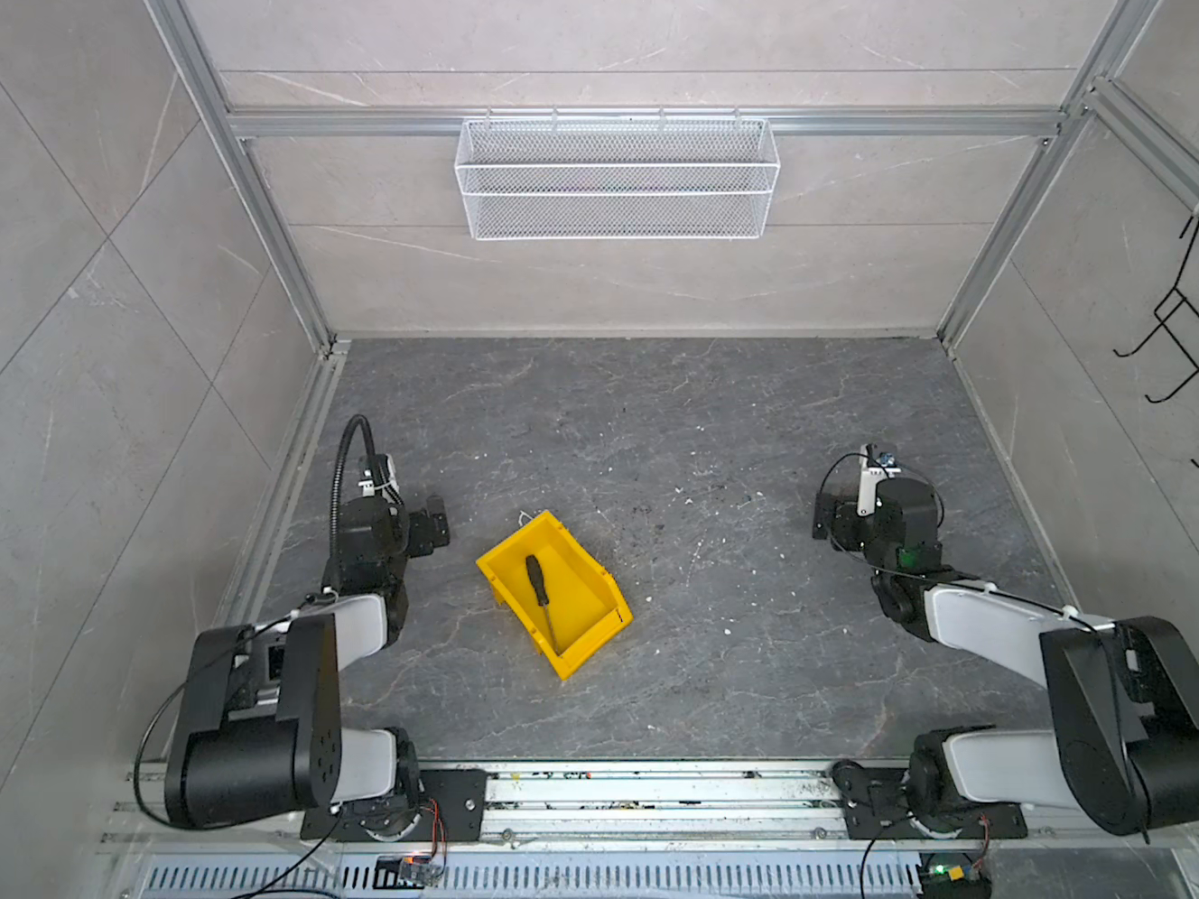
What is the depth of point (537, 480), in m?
1.03
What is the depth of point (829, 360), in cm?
120.3
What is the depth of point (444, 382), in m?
1.17
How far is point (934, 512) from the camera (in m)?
0.70
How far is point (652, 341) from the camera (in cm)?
123.6
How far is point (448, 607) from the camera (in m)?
0.90
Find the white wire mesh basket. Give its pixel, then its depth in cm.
(531, 186), 90.4 cm
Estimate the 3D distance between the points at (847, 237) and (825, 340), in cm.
20.4
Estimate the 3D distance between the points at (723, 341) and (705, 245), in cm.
20.0
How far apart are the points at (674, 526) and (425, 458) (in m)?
0.41
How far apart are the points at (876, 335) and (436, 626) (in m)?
0.94
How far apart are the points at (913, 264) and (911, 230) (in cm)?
7.3
